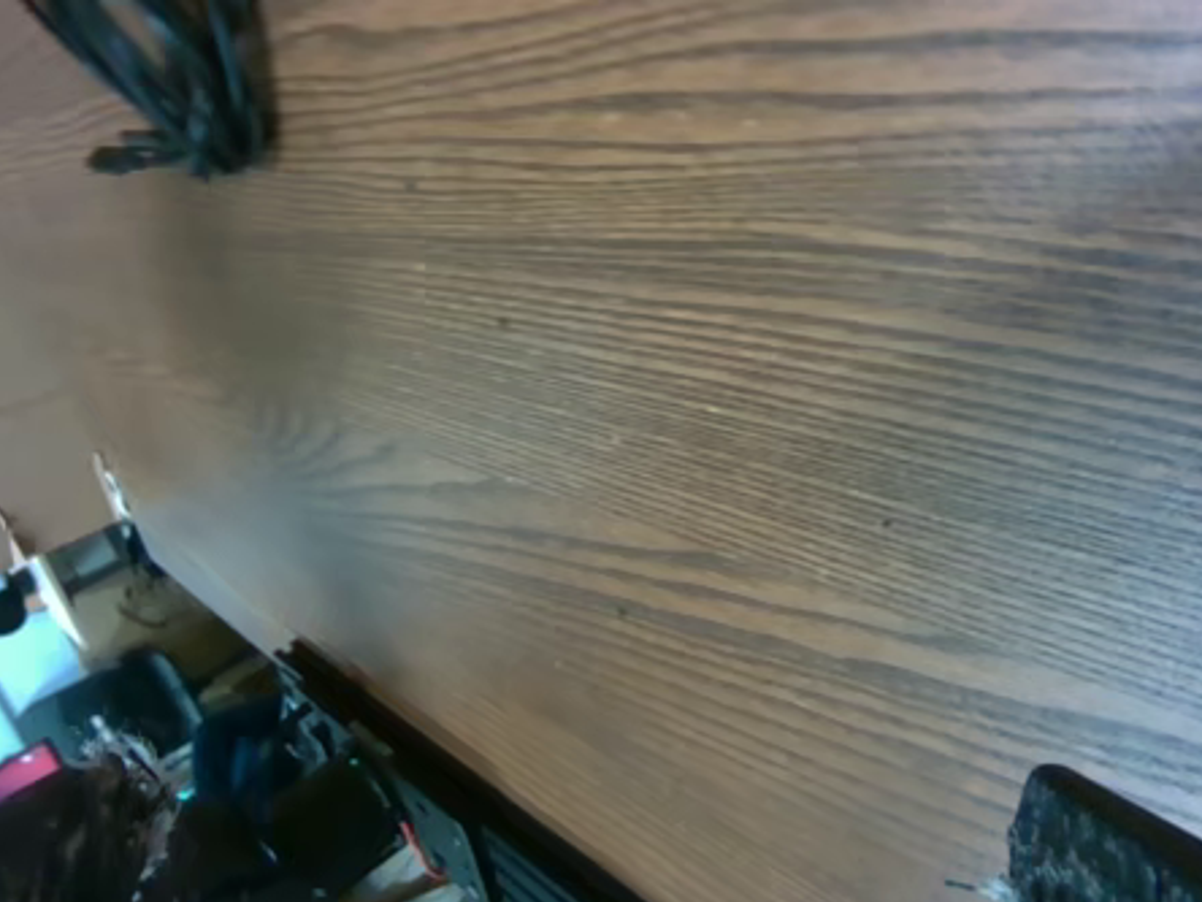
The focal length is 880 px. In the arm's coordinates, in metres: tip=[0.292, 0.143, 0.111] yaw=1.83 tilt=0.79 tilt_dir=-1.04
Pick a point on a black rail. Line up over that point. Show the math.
Black rail: pixel (434, 786)
Going straight down, the gripper lands at: (1043, 407)
Offset right in the picture ≈ -0.227 m
Offset up in the picture ≈ -0.329 m
Picture right, in the arm's axes = (cos(yaw), sin(yaw)) = (cos(1.83), sin(1.83)) = (-0.256, 0.967)
Picture up, in the arm's axes = (-sin(yaw), cos(yaw)) = (-0.967, -0.256)
Move = offset right × picture right + offset up × picture up = -0.227 × (-0.256, 0.967) + (-0.329) × (-0.967, -0.256) = (0.376, -0.135) m
New position = tip + move = (0.292, 0.143) + (0.376, -0.135) = (0.668, 0.008) m
Distance to move = √(0.376² + (-0.135)²) = 0.400 m
Lined up before moving (within 0.02 m)? 0.400 ≥ 0.02, so no
